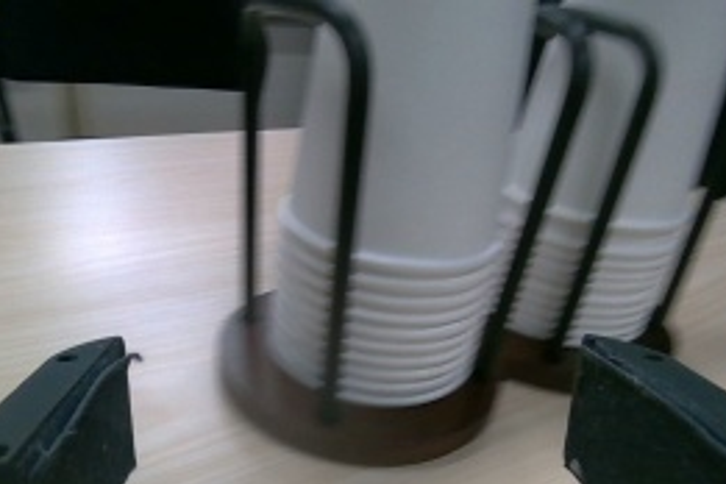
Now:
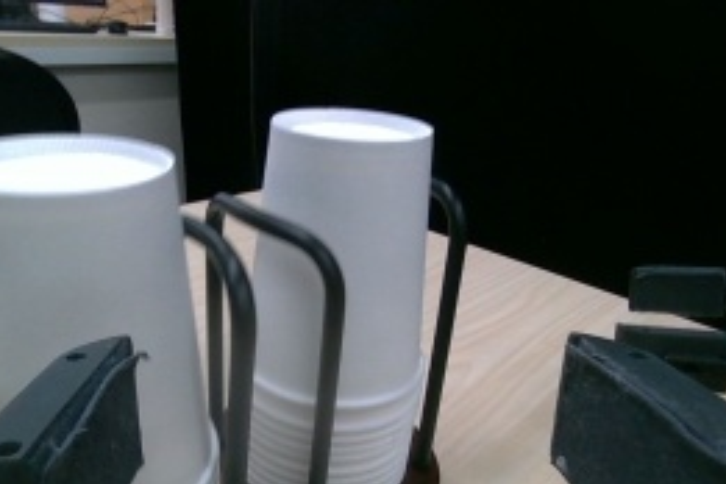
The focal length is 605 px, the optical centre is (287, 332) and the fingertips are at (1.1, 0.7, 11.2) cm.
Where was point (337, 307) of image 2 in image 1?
[648, 102]
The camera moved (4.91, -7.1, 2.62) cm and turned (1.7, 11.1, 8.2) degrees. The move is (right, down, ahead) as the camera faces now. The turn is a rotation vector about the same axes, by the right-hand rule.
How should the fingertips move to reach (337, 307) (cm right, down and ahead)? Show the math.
Same point in image 1: (648, 102)
Lens distortion: small
With the camera's turn undone = (648, 102) rotated by (-1.7, -11.1, -8.2) degrees = (471, 104)
Shift in y = 104 - 307 = -203 px
Pixels from centre = 104 - 332 = -228 px
Depth = (focal length × move down - pixels from centre × move ahead) / shift = (605 × (-7.1) - (-228) × 2.62) / (-203) = (-4295.5 - (-597.36)) / (-203) = -3698.14 / (-203) = 18.2 cm
Right of the camera = (x - centre x) × depth / focal length = (337 - 287) × 18.2 / 605 = 1.5 cm
Down from the camera = (y - centre y) × depth / focal length = (307 - 332) × 18.2 / 605 = -0.8 cm
From the fingertips = (right, down, depth) - fingertips = (1.5, -0.8, 18.2) - (1.1, 0.7, 11.2) = (0.4, -1.5, 7.0) cm
If I closed now, would that point be between the fingertips? no
